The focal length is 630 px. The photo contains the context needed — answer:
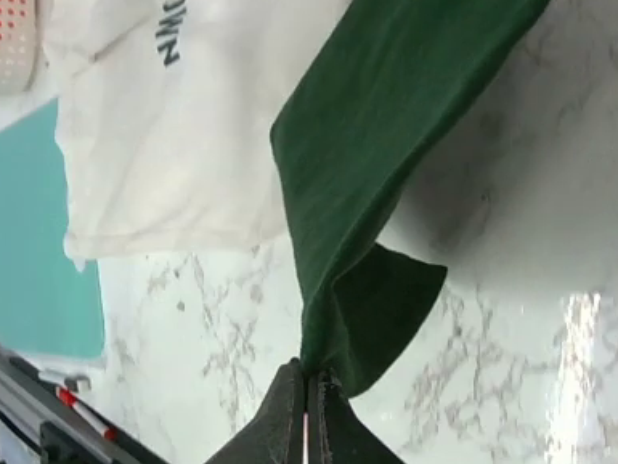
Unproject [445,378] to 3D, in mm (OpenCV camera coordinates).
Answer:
(69, 74, 312)

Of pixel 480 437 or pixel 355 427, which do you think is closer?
pixel 355 427

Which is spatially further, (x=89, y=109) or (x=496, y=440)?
(x=89, y=109)

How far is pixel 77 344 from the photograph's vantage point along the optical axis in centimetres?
62.2

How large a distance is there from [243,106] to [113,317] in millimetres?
255

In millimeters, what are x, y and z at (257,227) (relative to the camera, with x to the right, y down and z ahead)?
(-33, -2, 411)

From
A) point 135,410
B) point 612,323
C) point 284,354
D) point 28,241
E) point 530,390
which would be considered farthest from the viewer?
point 28,241

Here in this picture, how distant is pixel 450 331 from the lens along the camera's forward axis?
0.31m

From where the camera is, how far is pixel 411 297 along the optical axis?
26.4 cm

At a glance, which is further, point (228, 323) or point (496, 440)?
point (228, 323)

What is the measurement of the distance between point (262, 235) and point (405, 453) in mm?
163

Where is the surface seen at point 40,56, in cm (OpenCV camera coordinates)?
(-26.5, -17.2, 64.0)

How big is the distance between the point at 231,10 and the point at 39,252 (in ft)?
1.28

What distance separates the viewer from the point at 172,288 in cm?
49.1

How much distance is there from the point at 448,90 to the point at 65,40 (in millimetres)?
490

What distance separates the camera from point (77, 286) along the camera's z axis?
2.010ft

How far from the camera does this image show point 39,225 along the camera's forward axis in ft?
2.20

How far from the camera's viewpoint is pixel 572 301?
265 millimetres

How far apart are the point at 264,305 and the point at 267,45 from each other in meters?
0.16

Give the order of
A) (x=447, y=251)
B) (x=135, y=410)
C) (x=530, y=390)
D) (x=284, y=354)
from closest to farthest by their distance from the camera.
1. (x=530, y=390)
2. (x=447, y=251)
3. (x=284, y=354)
4. (x=135, y=410)

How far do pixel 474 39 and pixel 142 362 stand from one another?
42.0 cm

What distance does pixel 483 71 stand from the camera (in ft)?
0.66

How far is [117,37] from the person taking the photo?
0.53 meters
